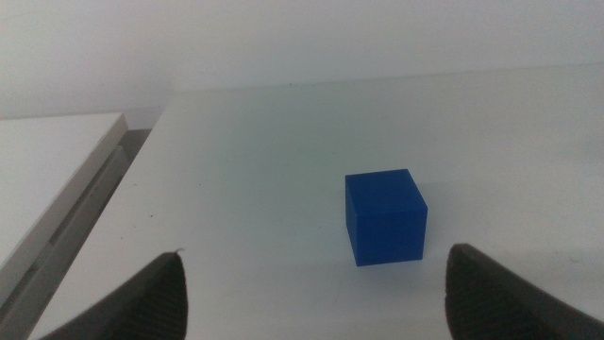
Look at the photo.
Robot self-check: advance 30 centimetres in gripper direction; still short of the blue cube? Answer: No.
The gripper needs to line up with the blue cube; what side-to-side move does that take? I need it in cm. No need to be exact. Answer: right: 5
